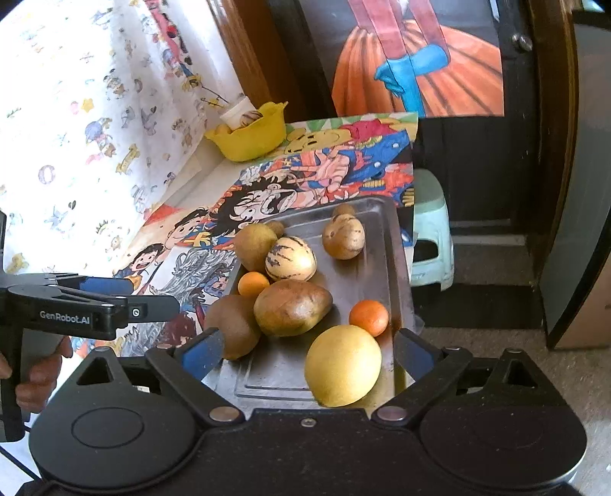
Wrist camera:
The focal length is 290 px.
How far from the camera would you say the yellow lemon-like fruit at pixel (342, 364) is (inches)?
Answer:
7
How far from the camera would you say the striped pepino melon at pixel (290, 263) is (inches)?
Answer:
11
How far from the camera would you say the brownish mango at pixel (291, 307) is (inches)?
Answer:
9
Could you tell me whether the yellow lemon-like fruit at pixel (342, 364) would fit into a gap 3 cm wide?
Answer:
No
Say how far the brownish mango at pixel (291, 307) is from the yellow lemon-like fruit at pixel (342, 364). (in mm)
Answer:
74
